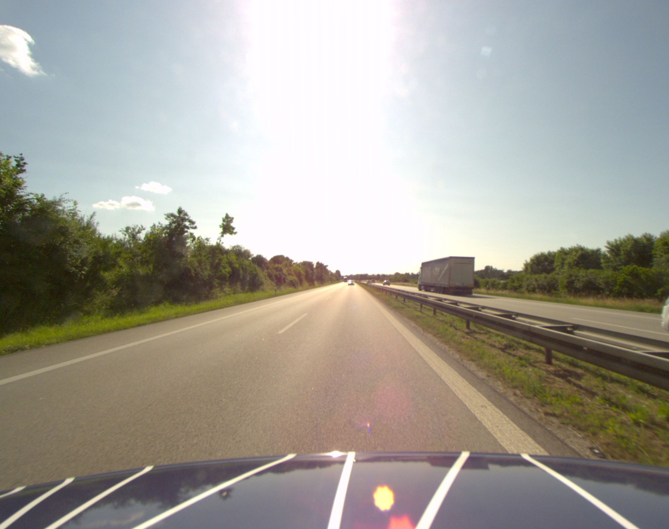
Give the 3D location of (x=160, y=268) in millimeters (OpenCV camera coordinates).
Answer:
(-12265, 370, 24666)

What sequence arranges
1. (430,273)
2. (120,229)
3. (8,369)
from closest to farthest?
1. (8,369)
2. (120,229)
3. (430,273)

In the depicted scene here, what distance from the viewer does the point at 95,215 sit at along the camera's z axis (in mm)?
17130

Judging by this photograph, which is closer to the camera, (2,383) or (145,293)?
(2,383)

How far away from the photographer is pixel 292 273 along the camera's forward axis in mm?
71170

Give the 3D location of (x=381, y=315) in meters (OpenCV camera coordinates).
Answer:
(2.10, 2.29, 14.73)

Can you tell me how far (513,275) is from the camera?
182 ft

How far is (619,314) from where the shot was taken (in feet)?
51.1

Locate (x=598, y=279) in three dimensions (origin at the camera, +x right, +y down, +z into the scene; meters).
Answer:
(27.67, 1.63, 33.73)

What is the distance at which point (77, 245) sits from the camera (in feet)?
48.8

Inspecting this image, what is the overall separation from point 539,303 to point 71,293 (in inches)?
1072

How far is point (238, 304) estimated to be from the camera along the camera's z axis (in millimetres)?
25502

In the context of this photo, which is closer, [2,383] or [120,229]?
[2,383]

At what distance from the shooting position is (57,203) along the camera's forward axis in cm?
1395

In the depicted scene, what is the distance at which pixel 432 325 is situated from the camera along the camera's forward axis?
1056cm

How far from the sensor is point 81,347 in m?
9.85

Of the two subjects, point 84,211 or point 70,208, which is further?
point 84,211

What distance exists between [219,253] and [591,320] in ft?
105

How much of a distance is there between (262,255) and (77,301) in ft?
144

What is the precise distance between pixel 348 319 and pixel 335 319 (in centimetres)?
67

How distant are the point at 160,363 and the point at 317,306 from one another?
14365 mm

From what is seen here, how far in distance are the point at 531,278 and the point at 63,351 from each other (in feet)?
177

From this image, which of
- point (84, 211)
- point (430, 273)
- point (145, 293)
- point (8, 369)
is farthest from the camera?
point (430, 273)
